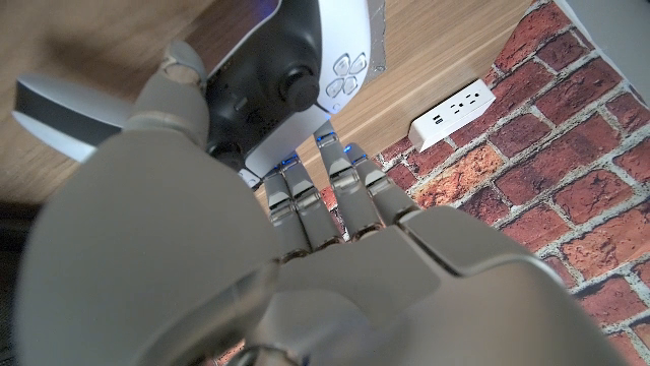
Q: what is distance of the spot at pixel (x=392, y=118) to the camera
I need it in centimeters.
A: 38.2
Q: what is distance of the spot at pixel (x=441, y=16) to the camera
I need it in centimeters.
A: 23.0
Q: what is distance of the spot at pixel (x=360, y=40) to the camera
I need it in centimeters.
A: 10.3
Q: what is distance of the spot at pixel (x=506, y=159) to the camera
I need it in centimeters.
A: 43.8
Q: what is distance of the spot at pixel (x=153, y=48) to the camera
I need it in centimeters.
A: 13.7
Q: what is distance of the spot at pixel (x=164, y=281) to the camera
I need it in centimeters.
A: 4.1
